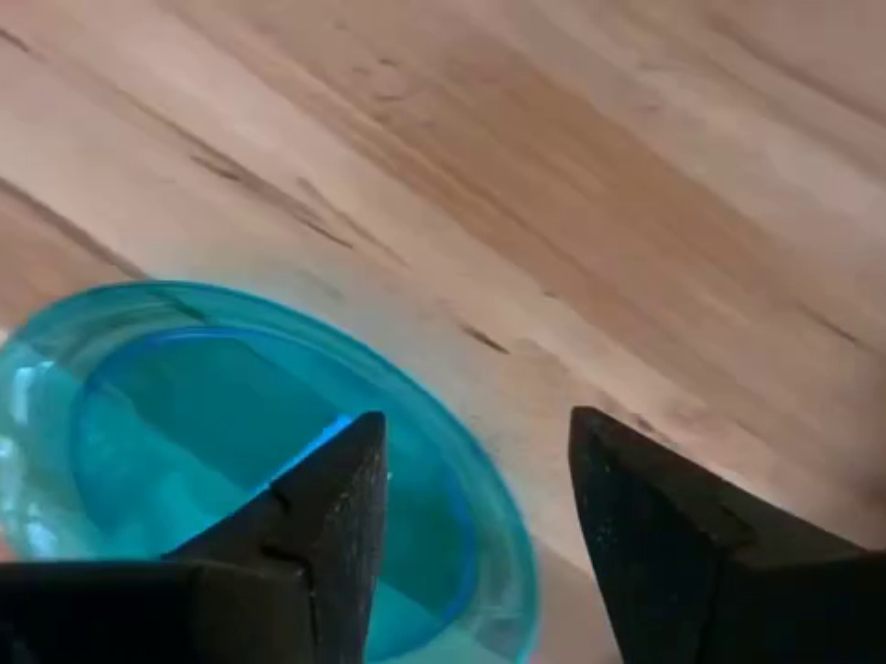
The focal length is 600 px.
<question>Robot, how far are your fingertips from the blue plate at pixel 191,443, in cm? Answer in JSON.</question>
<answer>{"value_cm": 9}</answer>
